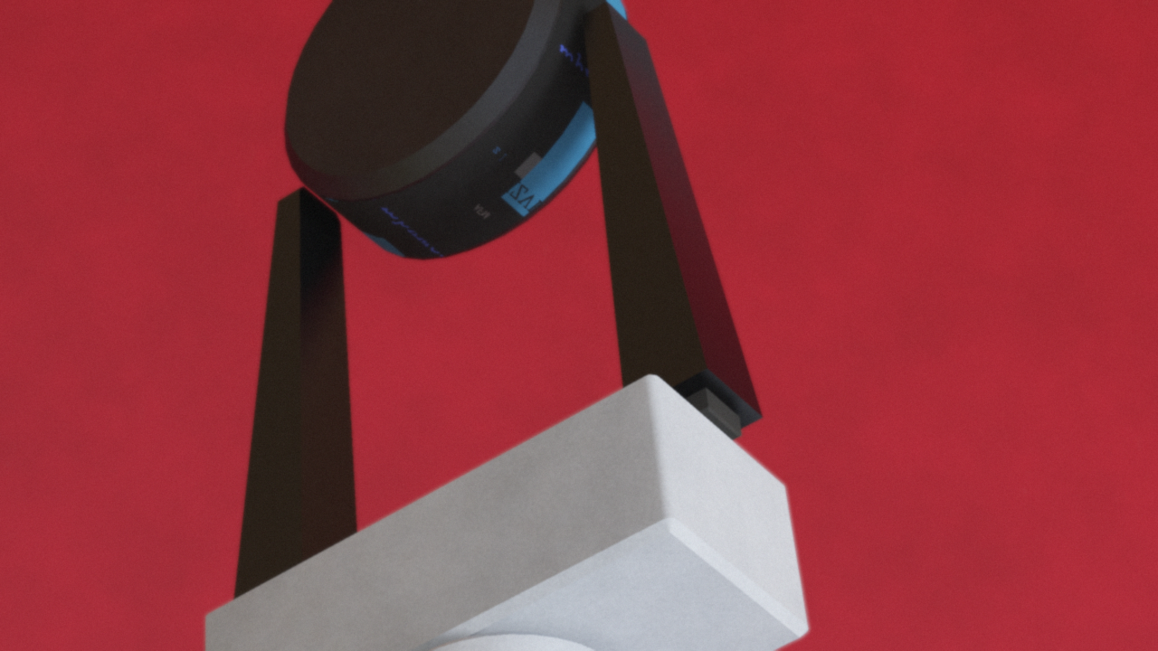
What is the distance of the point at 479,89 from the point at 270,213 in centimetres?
82.6

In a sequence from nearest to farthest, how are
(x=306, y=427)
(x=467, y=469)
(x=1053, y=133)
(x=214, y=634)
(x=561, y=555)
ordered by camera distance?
(x=561, y=555) < (x=214, y=634) < (x=306, y=427) < (x=467, y=469) < (x=1053, y=133)

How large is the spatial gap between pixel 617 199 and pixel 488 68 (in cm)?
5.8

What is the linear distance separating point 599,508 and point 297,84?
19.5 cm

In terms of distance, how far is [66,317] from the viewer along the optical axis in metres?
1.45

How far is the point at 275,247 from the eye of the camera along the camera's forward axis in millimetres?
706

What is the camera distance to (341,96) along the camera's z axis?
0.70 meters

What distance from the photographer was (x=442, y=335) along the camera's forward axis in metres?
1.47

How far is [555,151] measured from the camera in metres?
0.68

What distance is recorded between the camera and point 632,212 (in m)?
0.63

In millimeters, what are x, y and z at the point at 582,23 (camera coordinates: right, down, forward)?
(1, -70, 683)

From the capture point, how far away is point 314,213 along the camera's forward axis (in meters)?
0.71

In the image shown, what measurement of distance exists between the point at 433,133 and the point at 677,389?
113 millimetres

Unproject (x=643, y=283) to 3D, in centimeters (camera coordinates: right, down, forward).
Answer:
(1.3, -0.9, 61.4)

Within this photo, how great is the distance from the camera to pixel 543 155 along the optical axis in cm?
68.0

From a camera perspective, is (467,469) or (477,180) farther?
(467,469)

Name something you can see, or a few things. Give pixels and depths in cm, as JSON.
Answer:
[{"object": "can", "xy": [441, 117], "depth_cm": 67.5}]

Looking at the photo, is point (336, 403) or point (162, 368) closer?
point (336, 403)
